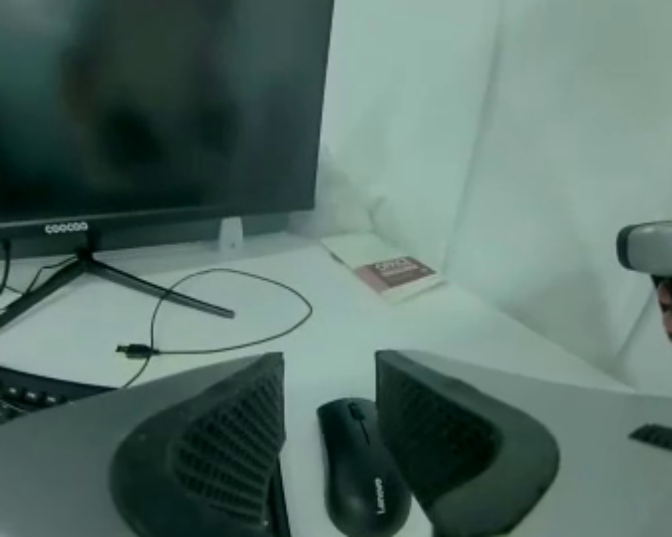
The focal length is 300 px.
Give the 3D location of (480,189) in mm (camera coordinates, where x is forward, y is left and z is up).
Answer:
(449, -235, 121)

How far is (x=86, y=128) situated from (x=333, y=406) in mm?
330

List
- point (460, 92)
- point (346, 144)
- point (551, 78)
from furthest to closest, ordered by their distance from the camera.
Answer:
point (346, 144) > point (460, 92) > point (551, 78)

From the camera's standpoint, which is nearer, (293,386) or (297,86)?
(293,386)

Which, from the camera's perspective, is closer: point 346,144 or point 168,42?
point 168,42

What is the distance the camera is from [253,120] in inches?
11.93

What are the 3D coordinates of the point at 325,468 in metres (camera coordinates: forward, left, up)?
(0.217, 0.007, -0.154)

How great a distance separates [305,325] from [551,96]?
1.495ft

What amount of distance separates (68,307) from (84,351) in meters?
0.076

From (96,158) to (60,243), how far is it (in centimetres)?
17.5

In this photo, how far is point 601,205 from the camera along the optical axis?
315 millimetres

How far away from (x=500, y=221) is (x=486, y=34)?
0.309 metres

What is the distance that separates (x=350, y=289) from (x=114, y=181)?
32.8 centimetres

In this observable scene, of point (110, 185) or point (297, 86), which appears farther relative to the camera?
point (297, 86)

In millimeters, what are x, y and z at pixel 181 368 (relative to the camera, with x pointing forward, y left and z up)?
(265, 143, -99)

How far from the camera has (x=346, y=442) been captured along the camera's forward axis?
0.717 ft

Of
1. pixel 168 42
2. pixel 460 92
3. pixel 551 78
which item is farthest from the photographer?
pixel 460 92

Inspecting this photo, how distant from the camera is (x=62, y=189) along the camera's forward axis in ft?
0.703

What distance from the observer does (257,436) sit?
90 millimetres

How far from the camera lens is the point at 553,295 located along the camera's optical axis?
38.8cm

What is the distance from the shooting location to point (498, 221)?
1.434 feet

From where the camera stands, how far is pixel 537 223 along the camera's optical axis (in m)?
0.389

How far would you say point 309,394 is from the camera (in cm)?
27.5
